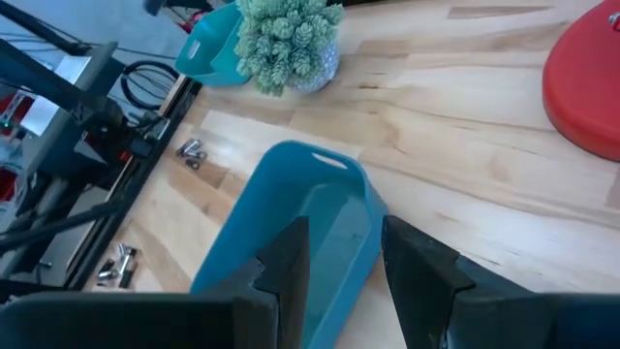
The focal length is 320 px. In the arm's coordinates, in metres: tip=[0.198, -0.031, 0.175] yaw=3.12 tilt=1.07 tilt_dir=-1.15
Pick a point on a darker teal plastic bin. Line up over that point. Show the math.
Darker teal plastic bin: pixel (260, 210)
Where the gripper would land: (482, 305)
Gap right in the picture ≈ -0.187 m
Gap up in the picture ≈ 0.110 m
Picture right, in the arm's axes = (cos(yaw), sin(yaw)) = (cos(3.12), sin(3.12)) = (-1.000, 0.022)
Picture up, in the arm's axes = (-sin(yaw), cos(yaw)) = (-0.022, -1.000)
Move = gap right × picture right + gap up × picture up = -0.187 × (-1.000, 0.022) + 0.110 × (-0.022, -1.000) = (0.185, -0.114) m
New position = tip + move = (0.198, -0.031) + (0.185, -0.114) = (0.383, -0.145) m
Distance to move = √(0.185² + (-0.114)²) = 0.217 m
Lined up to begin with (within 0.02 m)? 0.217 ≥ 0.02, so no
